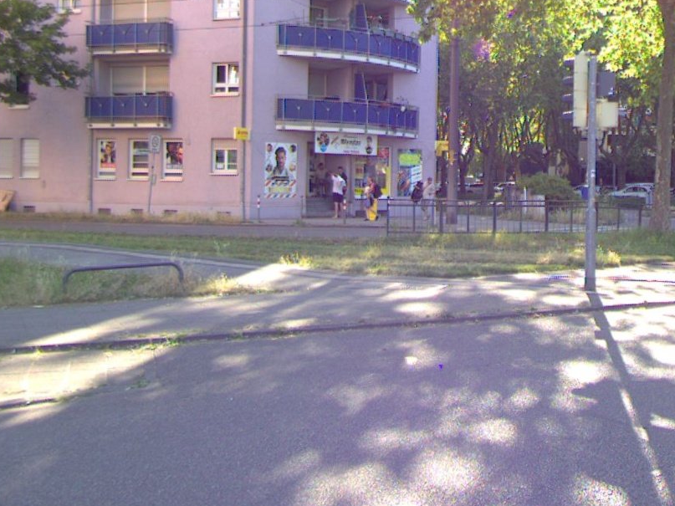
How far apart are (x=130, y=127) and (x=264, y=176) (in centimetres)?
577

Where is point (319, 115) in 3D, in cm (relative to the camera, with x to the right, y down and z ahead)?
(-66, -512, 3202)

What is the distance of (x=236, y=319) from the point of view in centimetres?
929

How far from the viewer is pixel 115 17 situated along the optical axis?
32.6m

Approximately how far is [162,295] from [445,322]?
409 centimetres

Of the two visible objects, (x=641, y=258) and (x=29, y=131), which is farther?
(x=29, y=131)

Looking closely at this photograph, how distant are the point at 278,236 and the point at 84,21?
16.4 m

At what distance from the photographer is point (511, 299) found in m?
10.4

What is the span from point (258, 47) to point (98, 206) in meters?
8.02

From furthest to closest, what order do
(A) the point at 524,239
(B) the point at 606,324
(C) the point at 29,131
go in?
(C) the point at 29,131 > (A) the point at 524,239 > (B) the point at 606,324

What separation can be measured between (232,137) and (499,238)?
14.5 metres

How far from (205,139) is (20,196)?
8.79 meters

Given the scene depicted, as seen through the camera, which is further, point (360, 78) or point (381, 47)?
point (360, 78)

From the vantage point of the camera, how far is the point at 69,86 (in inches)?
1350

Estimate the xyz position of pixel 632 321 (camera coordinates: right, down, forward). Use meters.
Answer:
(3.33, 0.76, 9.01)

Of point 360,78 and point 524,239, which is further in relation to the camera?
point 360,78

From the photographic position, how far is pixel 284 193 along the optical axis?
32.4 m

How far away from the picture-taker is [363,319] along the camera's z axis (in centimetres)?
936

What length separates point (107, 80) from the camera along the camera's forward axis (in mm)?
34398

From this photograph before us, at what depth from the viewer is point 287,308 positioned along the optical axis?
1020 centimetres

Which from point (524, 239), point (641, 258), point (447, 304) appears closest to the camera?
point (447, 304)

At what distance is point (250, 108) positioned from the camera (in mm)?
31234

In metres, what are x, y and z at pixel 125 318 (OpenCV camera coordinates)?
(-2.29, 0.67, 9.63)
